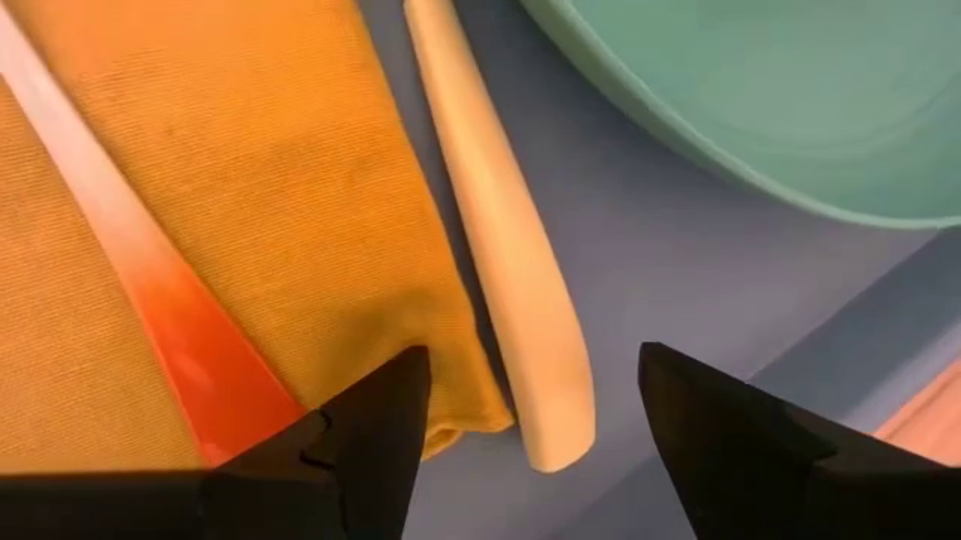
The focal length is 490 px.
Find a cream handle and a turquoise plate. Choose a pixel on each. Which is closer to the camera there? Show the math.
Cream handle: pixel (521, 282), depth: about 11.0 cm
Turquoise plate: pixel (799, 90), depth: about 13.6 cm
Compare the depths: 11.0 < 13.6
Closer: cream handle
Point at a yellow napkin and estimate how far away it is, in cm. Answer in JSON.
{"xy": [228, 90], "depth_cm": 9.5}
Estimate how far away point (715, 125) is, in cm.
12.8
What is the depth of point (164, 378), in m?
0.096
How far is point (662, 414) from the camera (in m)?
0.094
